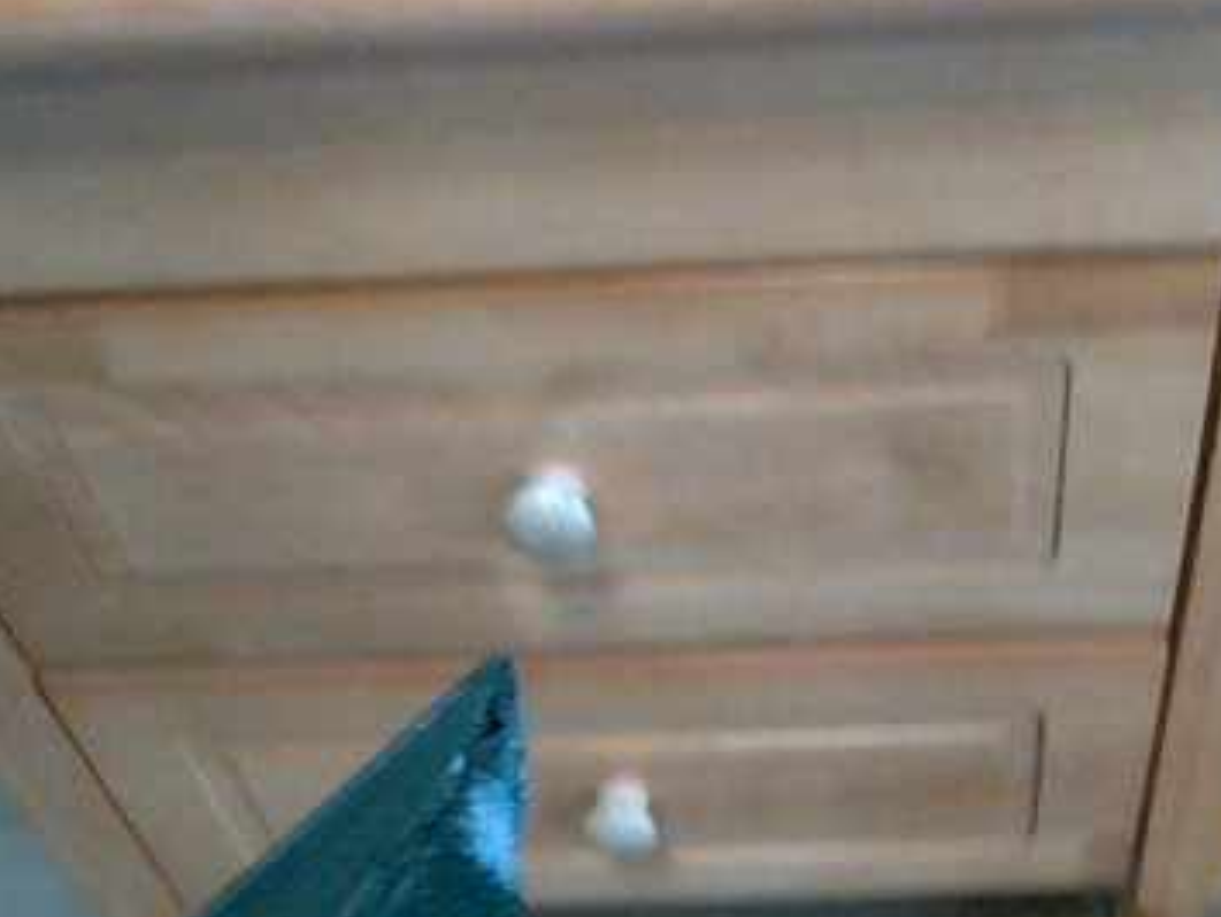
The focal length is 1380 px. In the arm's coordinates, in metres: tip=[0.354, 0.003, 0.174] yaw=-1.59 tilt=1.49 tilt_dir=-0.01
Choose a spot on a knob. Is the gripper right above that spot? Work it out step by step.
Knob: at (622, 829)
Spot straight below the gripper: below the image
Gap right in the image ≈ -0.103 m
Gap up in the image ≈ 0.234 m
Image right, in the arm's axes = (cos(yaw), sin(yaw)) = (cos(-1.59), sin(-1.59)) = (-0.019, -1.000)
Image up, in the arm's axes = (-sin(yaw), cos(yaw)) = (1.000, -0.019)
Move = gap right × image right + gap up × image up = -0.103 × (-0.019, -1.000) + 0.234 × (1.000, -0.019) = (0.236, 0.099) m
Target = tip + move = (0.354, 0.003) + (0.236, 0.099) = (0.590, 0.102) m
Length of the move = √(0.236² + 0.099²) = 0.256 m
Lined up (within 0.02 m)? 0.256 ≥ 0.02, so no
